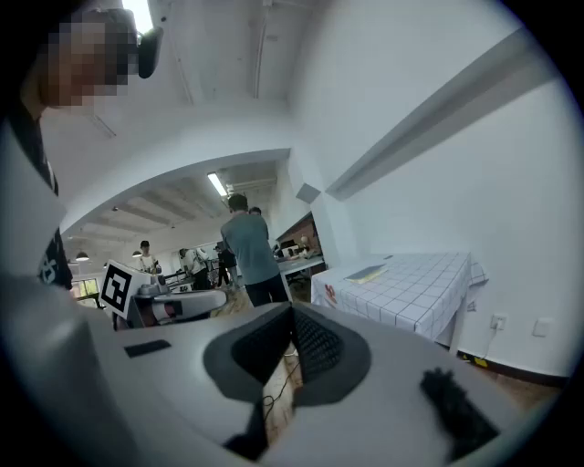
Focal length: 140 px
1. How far from the camera would you say the notebook near (368, 273) is?
Options: 1.46 m | 0.70 m
0.70 m
2. Find the distance between pixel (188, 129) and the camera.
Options: 1.96 m | 4.31 m | 1.32 m | 2.90 m
1.32 m
3. distance camera pixel (288, 152)
Options: 3.40 m | 1.63 m
1.63 m
4. How far away from the viewer does pixel (265, 261) sit?
Options: 0.72 m | 1.37 m
1.37 m
